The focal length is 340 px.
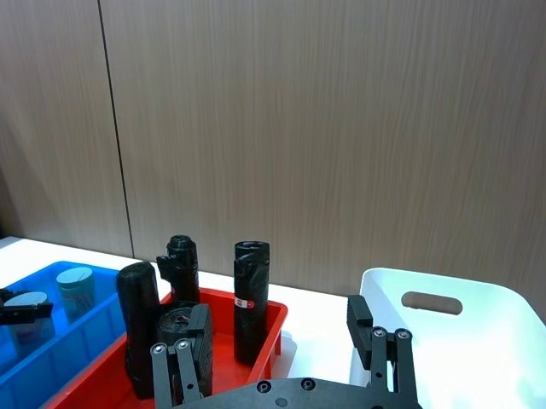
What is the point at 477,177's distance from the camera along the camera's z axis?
1.594 feet

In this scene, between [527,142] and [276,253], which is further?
[276,253]

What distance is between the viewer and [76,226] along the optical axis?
2.498ft

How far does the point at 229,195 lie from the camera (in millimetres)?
621

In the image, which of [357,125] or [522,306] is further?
[357,125]

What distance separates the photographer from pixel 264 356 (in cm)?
37.4

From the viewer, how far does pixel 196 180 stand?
0.633 m

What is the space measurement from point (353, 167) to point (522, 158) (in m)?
0.229

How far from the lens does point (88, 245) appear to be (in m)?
0.769

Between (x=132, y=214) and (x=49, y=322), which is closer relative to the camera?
(x=49, y=322)

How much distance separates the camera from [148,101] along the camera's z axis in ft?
2.020

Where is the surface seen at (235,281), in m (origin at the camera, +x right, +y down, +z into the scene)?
(-0.045, 0.097, 0.426)

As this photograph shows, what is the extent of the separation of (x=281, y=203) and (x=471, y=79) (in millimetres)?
335

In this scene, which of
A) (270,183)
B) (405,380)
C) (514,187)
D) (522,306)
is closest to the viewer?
(405,380)

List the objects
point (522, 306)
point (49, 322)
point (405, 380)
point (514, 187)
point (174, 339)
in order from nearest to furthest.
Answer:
point (405, 380)
point (174, 339)
point (522, 306)
point (49, 322)
point (514, 187)

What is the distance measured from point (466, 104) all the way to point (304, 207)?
0.284m

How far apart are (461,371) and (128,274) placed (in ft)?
1.428

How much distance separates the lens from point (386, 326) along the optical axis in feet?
1.592

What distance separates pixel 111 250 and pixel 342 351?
547 mm

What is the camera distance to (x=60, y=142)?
0.703m

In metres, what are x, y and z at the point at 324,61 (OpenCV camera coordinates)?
(0.080, -0.216, 0.504)

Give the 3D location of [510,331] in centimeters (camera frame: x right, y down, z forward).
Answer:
(29.8, 15.8, 41.5)

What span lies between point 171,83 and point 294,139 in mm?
243
